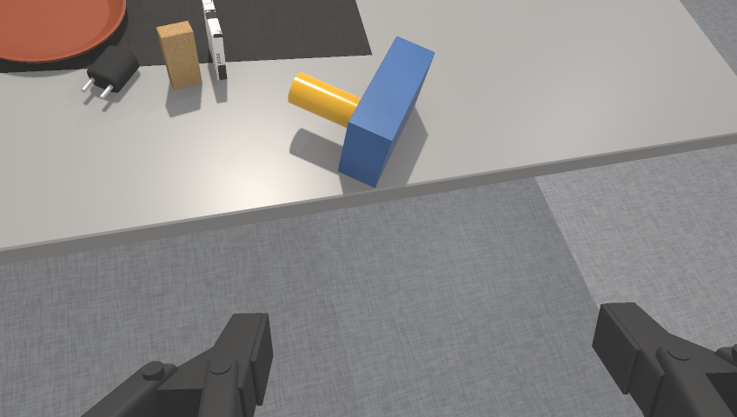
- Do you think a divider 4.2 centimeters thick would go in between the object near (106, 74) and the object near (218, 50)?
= yes
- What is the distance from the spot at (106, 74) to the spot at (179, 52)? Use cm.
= 7.4
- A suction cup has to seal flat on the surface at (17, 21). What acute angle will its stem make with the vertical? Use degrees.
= 0
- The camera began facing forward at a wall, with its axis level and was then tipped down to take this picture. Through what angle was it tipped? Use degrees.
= 60
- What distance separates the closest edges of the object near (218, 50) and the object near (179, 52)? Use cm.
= 1.6
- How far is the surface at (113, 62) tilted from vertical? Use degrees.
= 88
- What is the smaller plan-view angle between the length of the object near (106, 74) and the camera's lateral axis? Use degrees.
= 71
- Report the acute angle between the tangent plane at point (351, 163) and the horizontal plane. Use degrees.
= 90
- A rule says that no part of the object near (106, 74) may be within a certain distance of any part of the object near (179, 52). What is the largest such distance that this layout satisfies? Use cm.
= 3.0
